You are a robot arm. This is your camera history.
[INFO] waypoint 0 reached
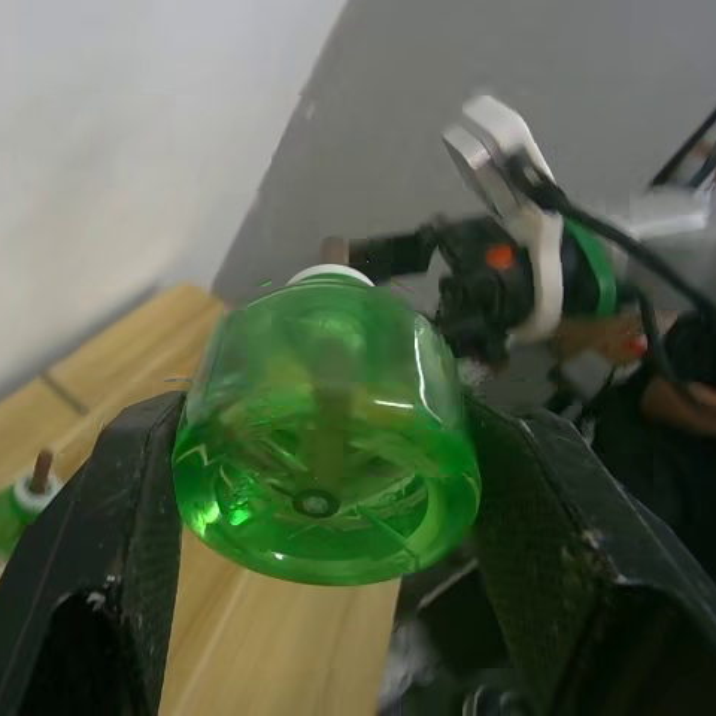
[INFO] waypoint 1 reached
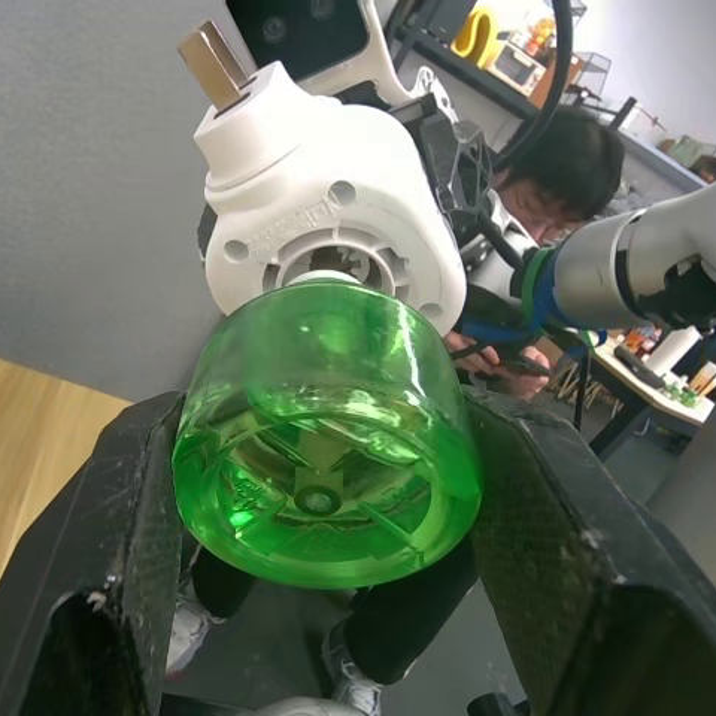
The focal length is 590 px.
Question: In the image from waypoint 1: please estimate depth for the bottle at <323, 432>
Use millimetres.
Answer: The z-distance from the camera to the bottle at <323, 432> is 80 millimetres.

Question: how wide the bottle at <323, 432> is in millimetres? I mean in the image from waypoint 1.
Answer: The real-world width of the bottle at <323, 432> is close to 41 millimetres.

